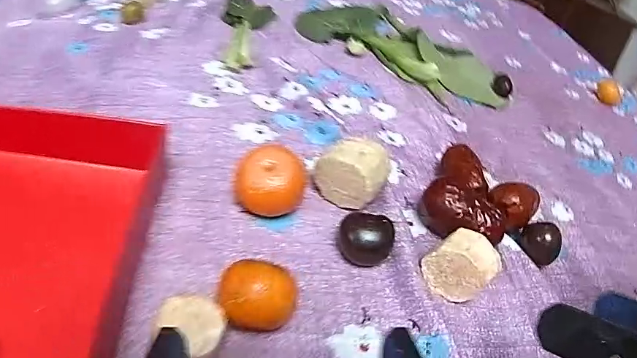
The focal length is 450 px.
Distance to the camera of the small orange at (255, 293), compared with the tiny orange at (608, 91): closer.
Relative to the tiny orange at (608, 91), the small orange at (255, 293) is on the left in the image.
If the pale cut chunk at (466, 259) were picked up and set down at the tiny orange at (608, 91), it would have traveled across the image to the right.
the depth move for the pale cut chunk to reach the tiny orange at (608, 91), relative to the camera, is farther
